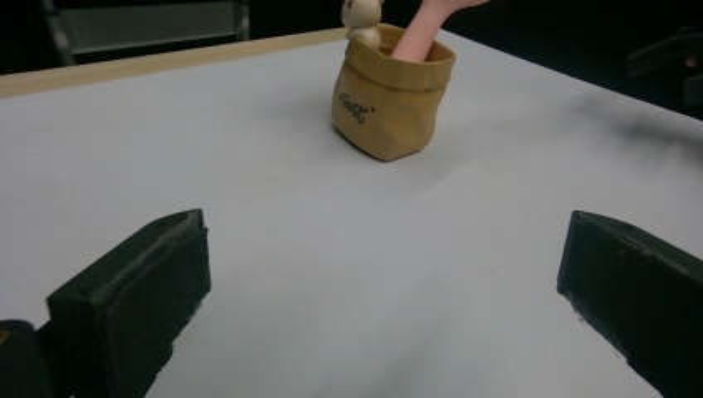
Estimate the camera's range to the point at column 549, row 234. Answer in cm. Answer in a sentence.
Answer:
The z-distance from the camera to the point at column 549, row 234 is 24.2 centimetres.
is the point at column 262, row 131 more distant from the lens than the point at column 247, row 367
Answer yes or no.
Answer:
Yes
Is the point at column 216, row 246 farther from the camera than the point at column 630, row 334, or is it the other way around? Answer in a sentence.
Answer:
Of the point at column 216, row 246 and the point at column 630, row 334, the more remote from the camera is the point at column 216, row 246.
